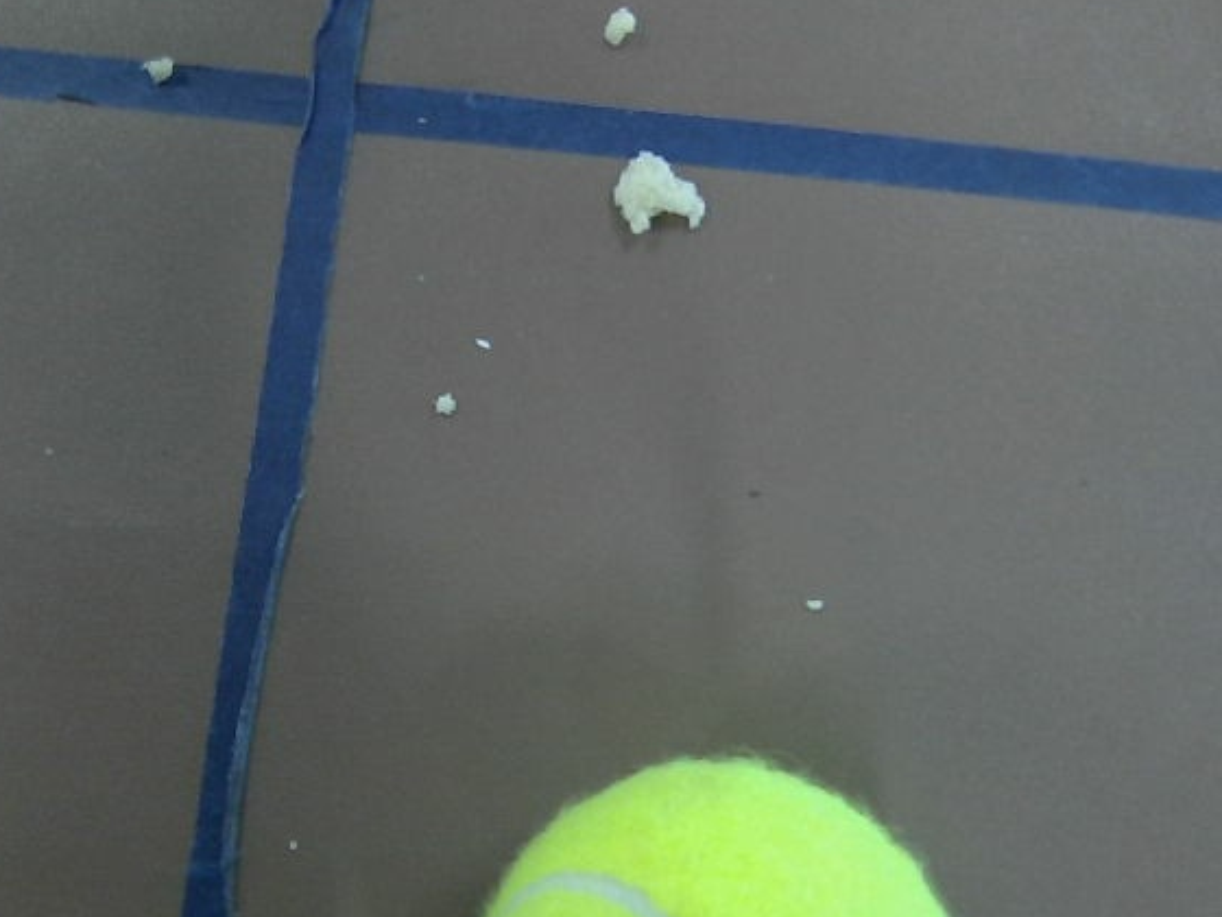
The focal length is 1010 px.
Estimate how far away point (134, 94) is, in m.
0.189
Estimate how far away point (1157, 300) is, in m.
0.189
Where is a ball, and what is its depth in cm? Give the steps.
Location: (712, 889)
Edges: (498, 889), (930, 889)
Size in pixels = 930 - 498 = 432 px
Real size ≈ 5.9 cm
Distance from the camera = focal length * real size / size in pixels = 1010 * 5.9 / 432 = 13.8 cm
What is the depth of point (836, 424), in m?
0.184
